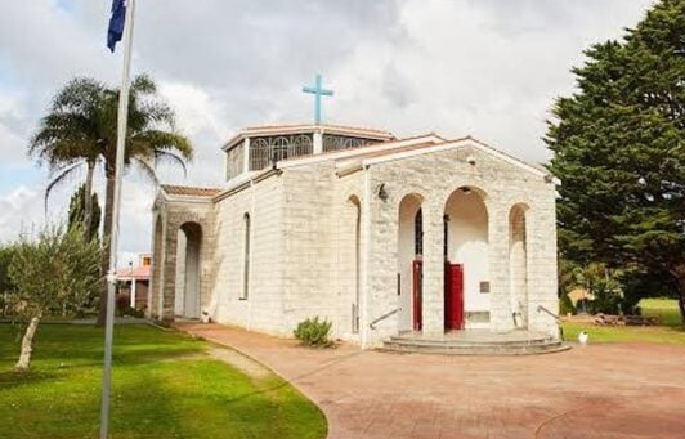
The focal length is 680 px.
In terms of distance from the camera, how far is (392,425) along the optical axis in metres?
10.1

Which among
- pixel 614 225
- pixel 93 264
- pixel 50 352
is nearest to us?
pixel 93 264

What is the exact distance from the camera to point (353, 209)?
23.4 m

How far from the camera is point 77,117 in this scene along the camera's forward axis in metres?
29.4

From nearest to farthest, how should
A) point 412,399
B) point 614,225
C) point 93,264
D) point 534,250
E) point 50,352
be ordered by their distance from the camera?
1. point 412,399
2. point 93,264
3. point 50,352
4. point 534,250
5. point 614,225

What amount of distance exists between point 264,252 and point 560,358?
11.0 metres

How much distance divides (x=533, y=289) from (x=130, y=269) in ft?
143

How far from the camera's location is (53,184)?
30.3m

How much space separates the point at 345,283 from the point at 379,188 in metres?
3.66

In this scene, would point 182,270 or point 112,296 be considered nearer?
point 112,296

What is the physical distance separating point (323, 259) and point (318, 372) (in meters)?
8.16

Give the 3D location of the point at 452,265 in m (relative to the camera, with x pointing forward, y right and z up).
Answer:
(25.05, 4.10, -1.72)

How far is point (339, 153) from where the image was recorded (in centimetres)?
2465

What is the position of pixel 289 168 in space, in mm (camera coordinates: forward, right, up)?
(23431, -1821, 1778)

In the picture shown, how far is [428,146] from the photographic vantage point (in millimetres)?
23354

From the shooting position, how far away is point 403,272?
2402 centimetres

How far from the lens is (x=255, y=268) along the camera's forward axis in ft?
85.0

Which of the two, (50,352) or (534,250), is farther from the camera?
(534,250)

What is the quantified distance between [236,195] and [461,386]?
17765 mm

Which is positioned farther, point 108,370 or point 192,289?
point 192,289

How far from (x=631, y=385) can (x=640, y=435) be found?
204 inches

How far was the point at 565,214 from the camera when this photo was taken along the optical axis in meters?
34.0

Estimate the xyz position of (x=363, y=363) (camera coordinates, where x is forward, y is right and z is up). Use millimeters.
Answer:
(17486, 559, -3680)
